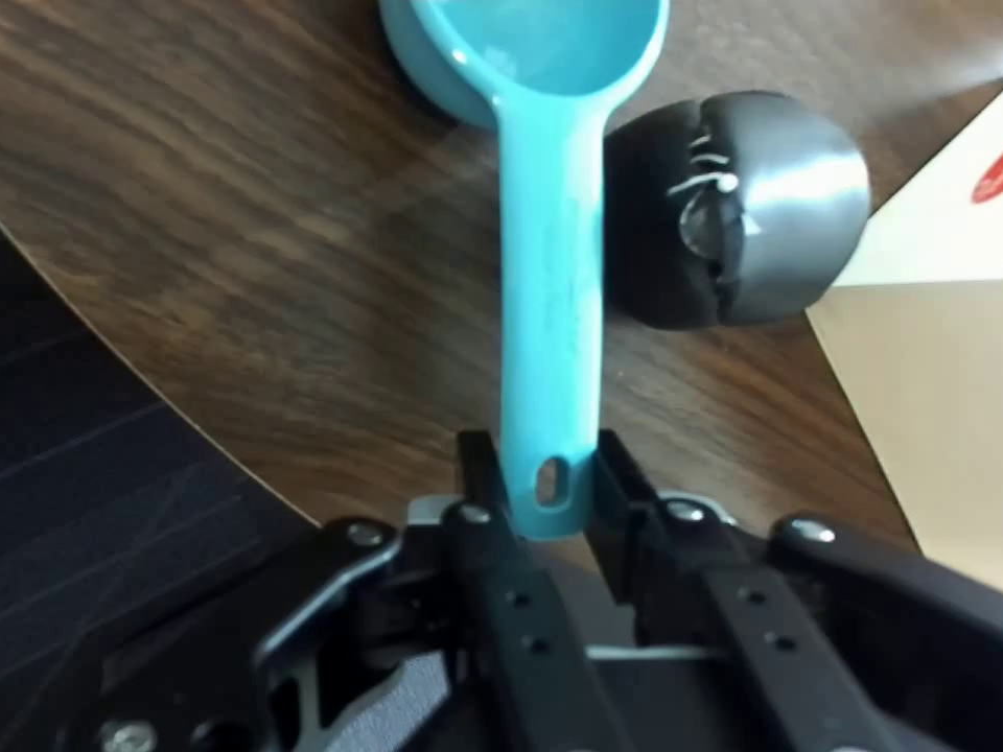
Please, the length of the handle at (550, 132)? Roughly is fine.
8cm.
